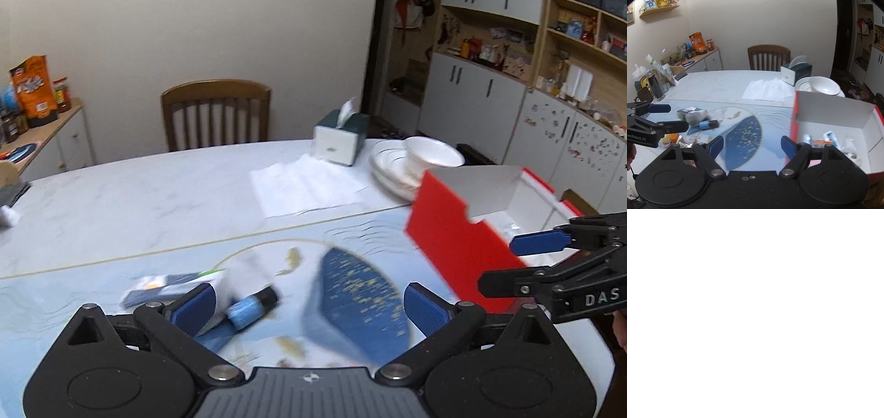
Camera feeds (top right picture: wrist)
Now determine: the bowl at pixel 824,86 or the unfolded paper napkin at pixel 766,90, which is farther from the camera? Tell me briefly. Answer: Looks like the unfolded paper napkin.
What's nearer the camera in this picture, the tissue box at pixel 795,72 or the white packet at pixel 693,116? Tell me briefly. Answer: The white packet is the nearer one.
Is it the cup at pixel 654,86 or the spot at pixel 810,119 that's closer to the camera? Tell me briefly. Answer: The spot at pixel 810,119 is closer.
The blue-capped tube at pixel 707,124 is it farther from camera than the spot at pixel 660,90? Answer: No
Give me the depth of the spot at pixel 806,40. Tell me briefly. Answer: 97.1cm from the camera.
